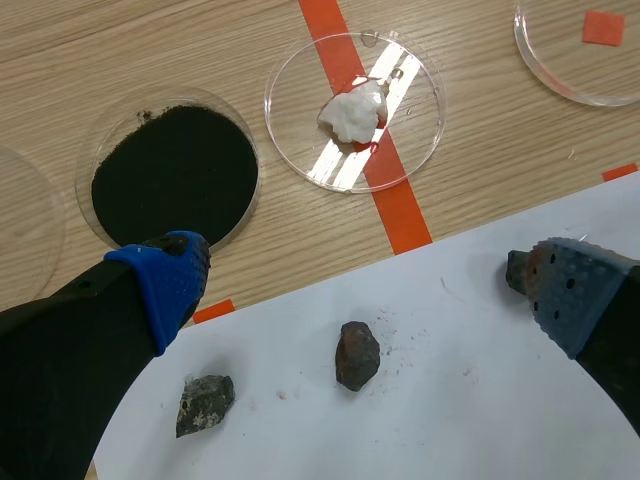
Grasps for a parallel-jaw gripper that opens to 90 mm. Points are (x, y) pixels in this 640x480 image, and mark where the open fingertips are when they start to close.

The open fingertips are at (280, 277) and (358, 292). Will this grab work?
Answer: No

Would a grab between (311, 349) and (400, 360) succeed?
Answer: Yes

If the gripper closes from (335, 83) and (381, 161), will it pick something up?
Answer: Yes

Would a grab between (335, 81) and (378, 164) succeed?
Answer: Yes

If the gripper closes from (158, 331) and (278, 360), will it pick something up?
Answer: No

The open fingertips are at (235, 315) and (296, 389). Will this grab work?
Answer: No

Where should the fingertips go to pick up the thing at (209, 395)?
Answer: [[178, 360], [237, 439]]

